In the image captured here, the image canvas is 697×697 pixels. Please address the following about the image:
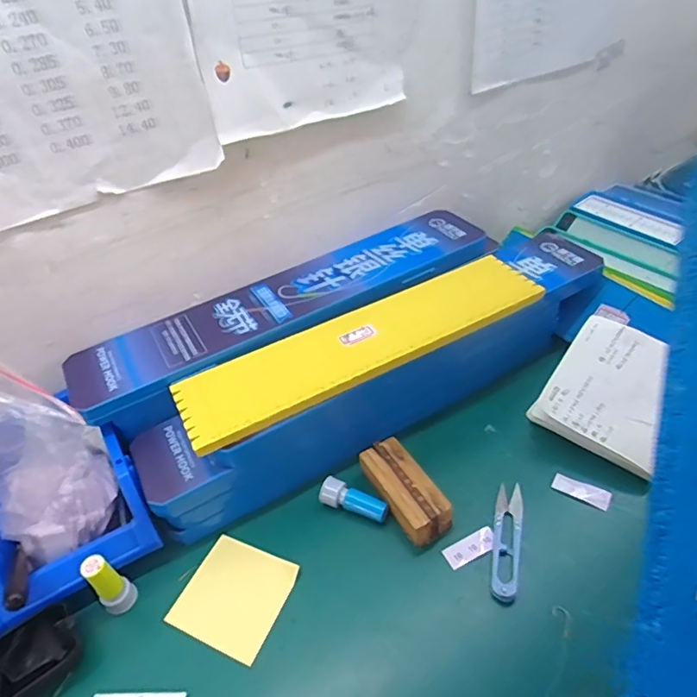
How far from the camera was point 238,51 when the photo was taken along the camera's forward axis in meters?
0.43

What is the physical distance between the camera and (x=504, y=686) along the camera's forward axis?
355 mm

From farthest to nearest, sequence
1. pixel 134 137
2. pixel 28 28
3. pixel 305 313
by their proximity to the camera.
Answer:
1. pixel 305 313
2. pixel 134 137
3. pixel 28 28

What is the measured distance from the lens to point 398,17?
48.8 cm

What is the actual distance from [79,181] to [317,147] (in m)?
0.22

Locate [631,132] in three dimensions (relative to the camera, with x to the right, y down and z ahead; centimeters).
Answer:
(41.7, -31.9, 76.7)

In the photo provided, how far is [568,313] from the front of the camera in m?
0.58

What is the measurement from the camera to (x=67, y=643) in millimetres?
387

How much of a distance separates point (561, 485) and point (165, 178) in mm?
442

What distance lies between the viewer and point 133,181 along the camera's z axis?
43.8 cm

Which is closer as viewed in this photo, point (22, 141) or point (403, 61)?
point (22, 141)

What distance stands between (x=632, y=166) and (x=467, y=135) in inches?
15.00

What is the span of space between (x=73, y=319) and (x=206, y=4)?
29.4 cm

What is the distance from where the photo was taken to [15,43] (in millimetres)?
358

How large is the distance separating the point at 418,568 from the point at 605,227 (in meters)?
0.55

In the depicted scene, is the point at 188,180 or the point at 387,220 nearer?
the point at 188,180

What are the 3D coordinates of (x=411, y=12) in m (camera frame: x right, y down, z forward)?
(0.059, -0.318, 0.492)

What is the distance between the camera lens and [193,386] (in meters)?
0.46

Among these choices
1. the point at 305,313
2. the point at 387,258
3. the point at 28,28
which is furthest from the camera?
the point at 387,258

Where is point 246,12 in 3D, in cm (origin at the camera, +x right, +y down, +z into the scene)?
(-8.3, -27.1, 42.0)

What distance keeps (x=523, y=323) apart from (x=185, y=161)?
38.3 cm

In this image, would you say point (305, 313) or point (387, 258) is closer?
point (305, 313)

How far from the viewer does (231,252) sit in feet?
1.73
